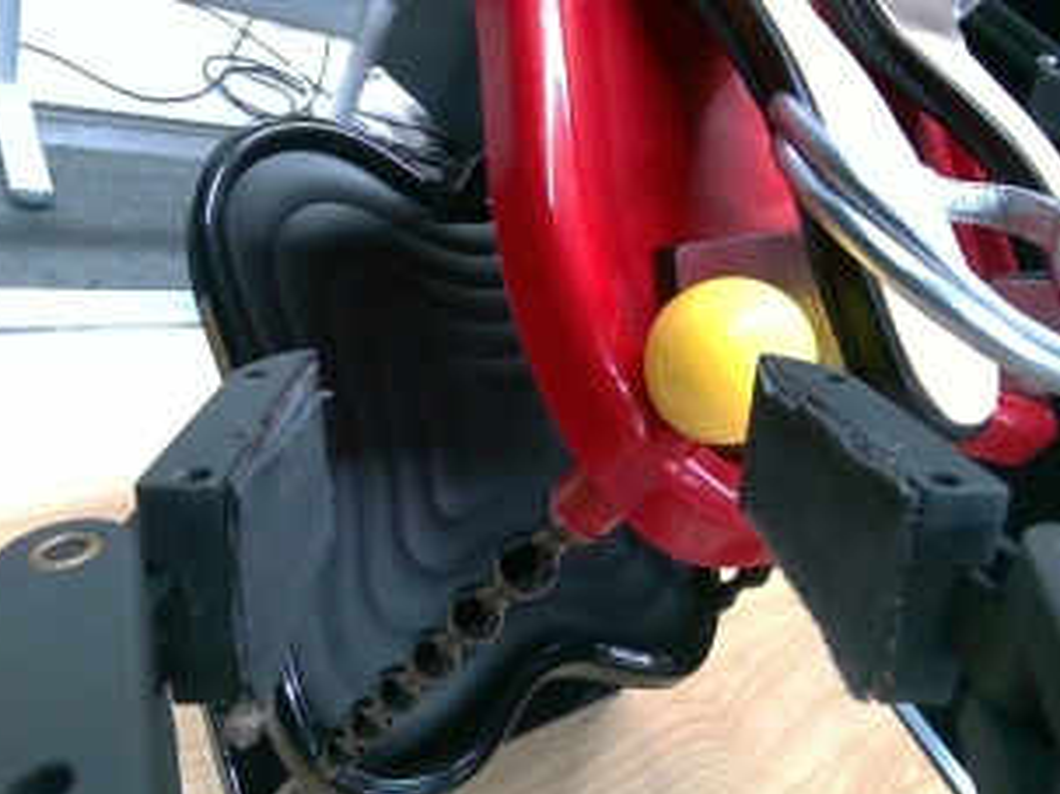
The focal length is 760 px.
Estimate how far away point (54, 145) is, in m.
1.509
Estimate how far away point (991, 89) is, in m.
0.279
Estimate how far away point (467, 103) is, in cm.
207.6
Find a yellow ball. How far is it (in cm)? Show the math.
Pixel: (729, 323)
Endpoints: (666, 419), (776, 288)
Size in pixels = sqrt((776 - 666)**2 + (419 - 288)**2) = 171 px
True size ~ 3.1 cm
Depth = focal length * true size / size in pixels = 760 * 3.1 / 171 = 13.8 cm
